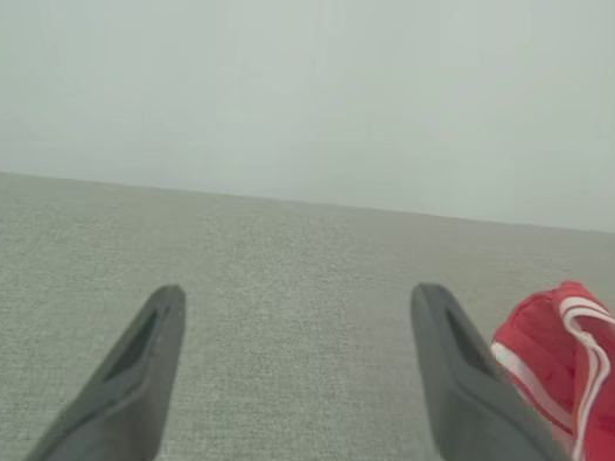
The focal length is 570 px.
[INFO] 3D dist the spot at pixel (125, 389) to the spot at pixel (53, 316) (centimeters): 22.3
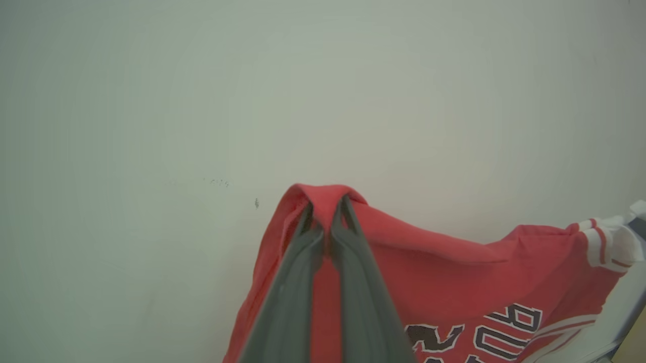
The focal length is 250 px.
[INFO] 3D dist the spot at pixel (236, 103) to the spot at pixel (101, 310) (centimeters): 21.3
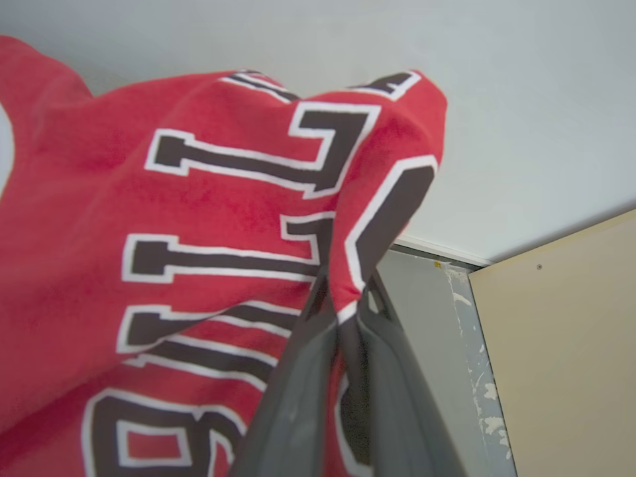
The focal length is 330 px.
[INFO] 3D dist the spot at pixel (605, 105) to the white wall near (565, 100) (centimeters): 4.9
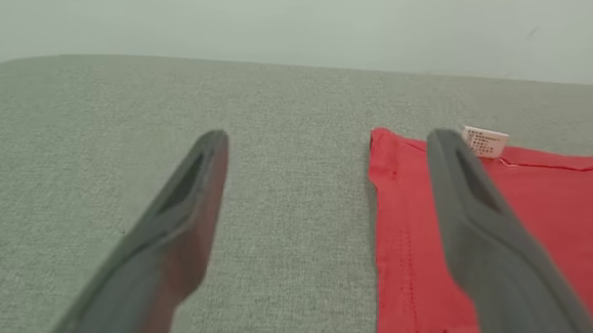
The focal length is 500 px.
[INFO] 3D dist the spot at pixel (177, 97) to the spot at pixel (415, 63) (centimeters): 35.0
